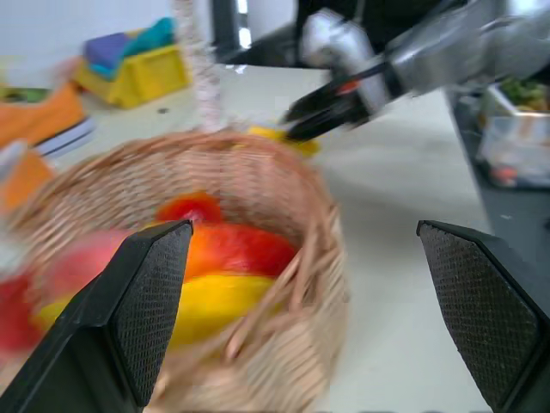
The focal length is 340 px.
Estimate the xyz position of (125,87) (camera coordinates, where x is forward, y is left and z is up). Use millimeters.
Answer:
(539, 236, 190)

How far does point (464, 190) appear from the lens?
1.195ft

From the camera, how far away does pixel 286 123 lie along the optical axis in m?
0.378

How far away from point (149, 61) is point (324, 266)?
0.526 m

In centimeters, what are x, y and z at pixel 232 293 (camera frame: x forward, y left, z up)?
(18.7, 2.3, -4.8)

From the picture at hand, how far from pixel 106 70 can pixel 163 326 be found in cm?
52.9

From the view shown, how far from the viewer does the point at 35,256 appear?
0.209 metres

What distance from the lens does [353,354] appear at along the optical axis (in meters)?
0.224

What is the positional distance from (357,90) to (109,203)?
237mm

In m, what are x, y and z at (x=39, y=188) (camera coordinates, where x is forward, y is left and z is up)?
(0.213, 0.148, 0.011)

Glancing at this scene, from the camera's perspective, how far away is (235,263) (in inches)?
8.46

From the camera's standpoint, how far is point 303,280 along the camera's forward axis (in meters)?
0.142

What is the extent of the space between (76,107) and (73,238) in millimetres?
301

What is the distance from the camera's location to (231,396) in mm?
134

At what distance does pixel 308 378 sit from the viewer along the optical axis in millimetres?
165

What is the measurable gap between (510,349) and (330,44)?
30.9 cm

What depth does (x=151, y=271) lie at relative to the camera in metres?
0.074

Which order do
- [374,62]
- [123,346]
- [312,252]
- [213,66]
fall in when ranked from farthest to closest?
1. [374,62]
2. [213,66]
3. [312,252]
4. [123,346]

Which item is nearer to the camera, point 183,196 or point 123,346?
point 123,346

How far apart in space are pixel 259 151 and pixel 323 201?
8.4cm

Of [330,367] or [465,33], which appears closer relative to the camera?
[330,367]

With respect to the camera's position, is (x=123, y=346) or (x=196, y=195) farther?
(x=196, y=195)

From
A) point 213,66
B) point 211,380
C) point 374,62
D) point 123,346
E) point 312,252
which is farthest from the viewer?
point 374,62
